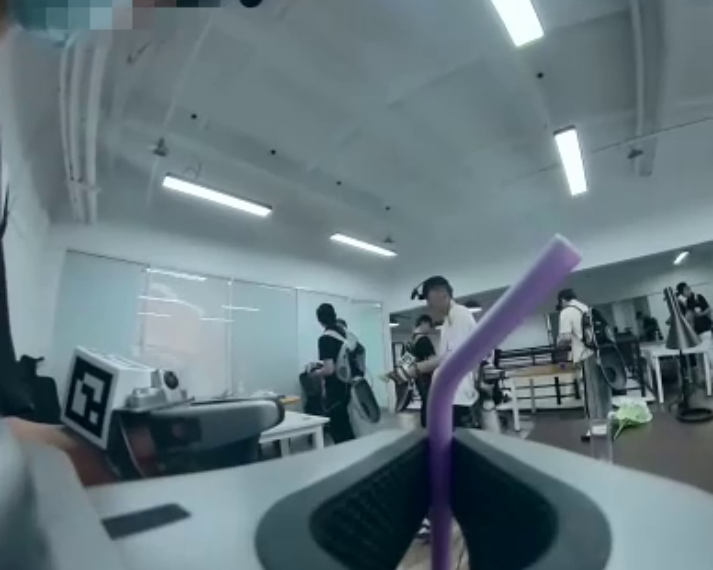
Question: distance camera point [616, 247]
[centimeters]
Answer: 287.7 centimeters

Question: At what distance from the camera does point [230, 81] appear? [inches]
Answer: 101.1 inches

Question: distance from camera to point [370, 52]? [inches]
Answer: 87.7 inches

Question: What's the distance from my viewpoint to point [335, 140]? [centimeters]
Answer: 341.5 centimeters

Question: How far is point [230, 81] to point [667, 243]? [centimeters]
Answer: 578.4 centimeters

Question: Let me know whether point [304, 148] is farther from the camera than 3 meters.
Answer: Yes

